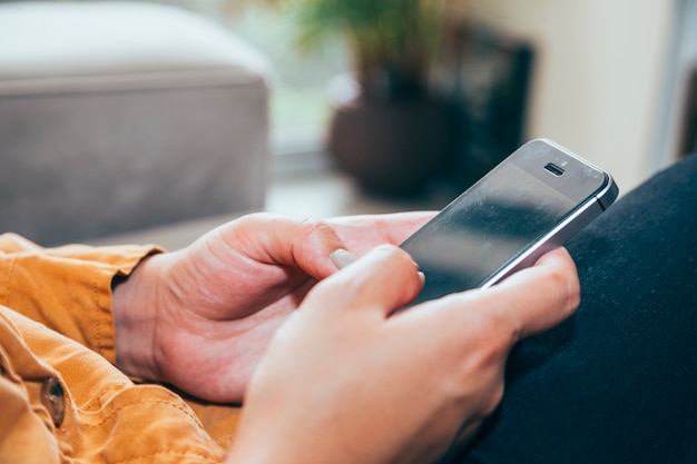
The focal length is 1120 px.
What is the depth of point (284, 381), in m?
0.334
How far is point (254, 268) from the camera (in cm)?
43.2
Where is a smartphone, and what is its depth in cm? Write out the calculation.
Position in the image: (510, 219)
Edge pixels: (412, 304), (599, 168)
Size in pixels = sqrt((599 - 412)**2 + (304 - 168)**2) = 231 px
Physical size ~ 8.5 cm
Distance from the camera = focal length * physical size / size in pixels = 1120 * 8.5 / 231 = 41.2 cm
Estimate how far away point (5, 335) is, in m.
0.352
